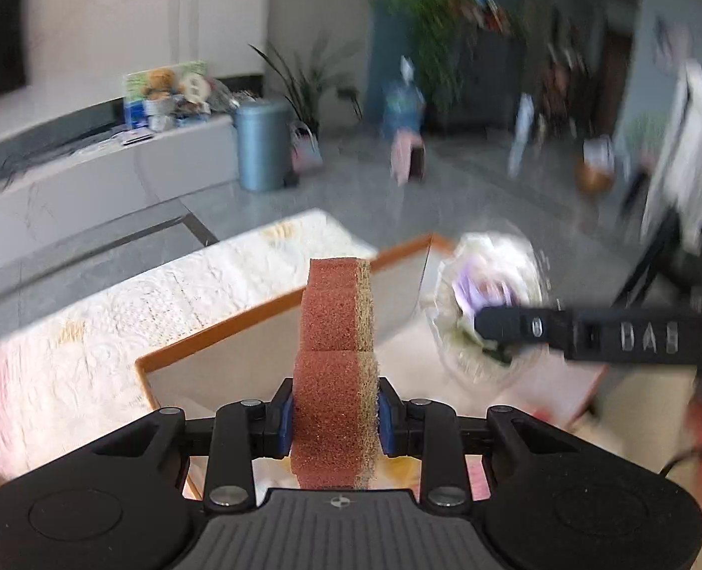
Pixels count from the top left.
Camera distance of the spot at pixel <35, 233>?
1.07 metres

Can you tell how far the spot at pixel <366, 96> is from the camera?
2.16 metres

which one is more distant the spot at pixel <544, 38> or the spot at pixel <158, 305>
the spot at pixel <544, 38>

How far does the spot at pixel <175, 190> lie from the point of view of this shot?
1.45 metres

